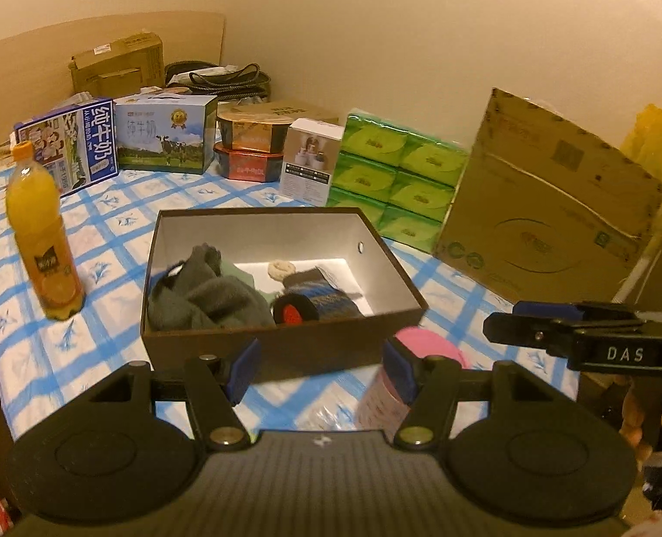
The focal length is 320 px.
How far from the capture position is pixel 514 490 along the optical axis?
0.130 ft

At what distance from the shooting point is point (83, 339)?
1.194 feet

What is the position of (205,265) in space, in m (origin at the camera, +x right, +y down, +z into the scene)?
(-0.168, -0.004, 0.413)

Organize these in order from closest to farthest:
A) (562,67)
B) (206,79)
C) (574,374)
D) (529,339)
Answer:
(529,339) < (574,374) < (562,67) < (206,79)

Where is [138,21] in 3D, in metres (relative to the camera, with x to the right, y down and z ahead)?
(-0.916, -1.193, 0.995)

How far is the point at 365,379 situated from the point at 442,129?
3.257 feet

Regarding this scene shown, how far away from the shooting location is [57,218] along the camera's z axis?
32.0 cm

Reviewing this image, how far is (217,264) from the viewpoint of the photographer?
442mm

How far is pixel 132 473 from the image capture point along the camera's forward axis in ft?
0.139

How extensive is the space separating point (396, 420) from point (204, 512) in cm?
31.8

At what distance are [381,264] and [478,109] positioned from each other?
83.0 cm

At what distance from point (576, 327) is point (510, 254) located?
521 millimetres

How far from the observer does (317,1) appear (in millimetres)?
1066

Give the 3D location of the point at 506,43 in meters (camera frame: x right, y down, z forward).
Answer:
(0.593, -0.747, 0.763)

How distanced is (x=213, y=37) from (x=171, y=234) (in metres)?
1.606

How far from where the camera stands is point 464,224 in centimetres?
64.1

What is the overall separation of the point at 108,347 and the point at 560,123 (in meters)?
0.812

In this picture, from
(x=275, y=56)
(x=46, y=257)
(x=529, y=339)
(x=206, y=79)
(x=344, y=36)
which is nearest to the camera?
(x=529, y=339)

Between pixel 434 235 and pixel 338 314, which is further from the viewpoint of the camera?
pixel 434 235

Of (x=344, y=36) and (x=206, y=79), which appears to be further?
(x=206, y=79)

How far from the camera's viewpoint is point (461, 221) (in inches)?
25.32

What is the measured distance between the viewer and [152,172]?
0.777 metres

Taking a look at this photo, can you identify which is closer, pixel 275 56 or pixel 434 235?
pixel 434 235
